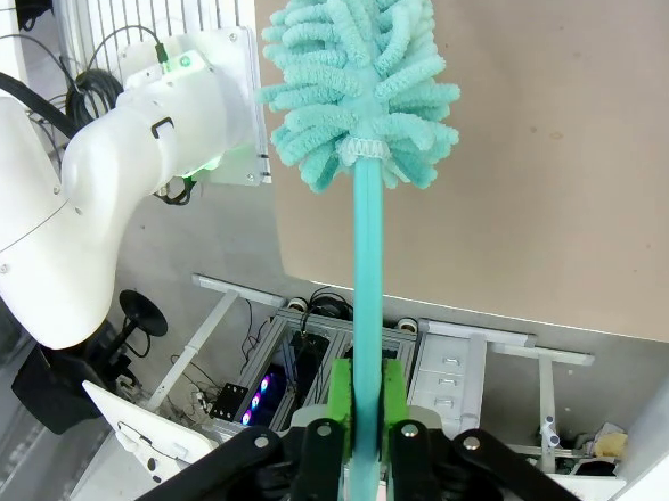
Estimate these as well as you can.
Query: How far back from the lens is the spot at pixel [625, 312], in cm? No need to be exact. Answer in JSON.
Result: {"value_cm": 39}
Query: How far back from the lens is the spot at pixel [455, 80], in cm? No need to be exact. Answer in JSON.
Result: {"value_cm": 33}
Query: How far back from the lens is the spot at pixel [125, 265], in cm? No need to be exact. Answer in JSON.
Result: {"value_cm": 198}
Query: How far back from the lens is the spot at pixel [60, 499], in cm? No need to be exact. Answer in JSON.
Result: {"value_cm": 222}
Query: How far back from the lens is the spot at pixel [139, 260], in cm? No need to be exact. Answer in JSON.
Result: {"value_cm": 189}
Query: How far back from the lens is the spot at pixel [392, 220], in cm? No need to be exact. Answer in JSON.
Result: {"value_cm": 44}
